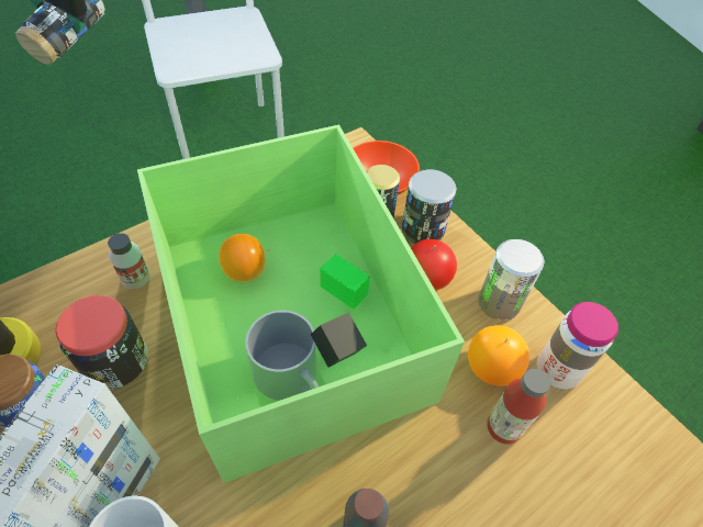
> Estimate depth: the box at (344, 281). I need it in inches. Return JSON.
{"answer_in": 31.9}
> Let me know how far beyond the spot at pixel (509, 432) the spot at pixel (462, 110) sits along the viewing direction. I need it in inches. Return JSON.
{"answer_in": 73.9}
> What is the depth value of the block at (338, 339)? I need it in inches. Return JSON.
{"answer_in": 26.9}
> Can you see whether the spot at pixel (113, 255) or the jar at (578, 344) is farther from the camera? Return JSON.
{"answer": "spot at pixel (113, 255)"}
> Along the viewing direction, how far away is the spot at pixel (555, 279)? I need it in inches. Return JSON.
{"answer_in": 78.7}
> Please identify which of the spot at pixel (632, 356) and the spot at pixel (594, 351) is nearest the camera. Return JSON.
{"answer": "spot at pixel (594, 351)"}
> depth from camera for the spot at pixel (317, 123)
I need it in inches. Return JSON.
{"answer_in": 97.4}
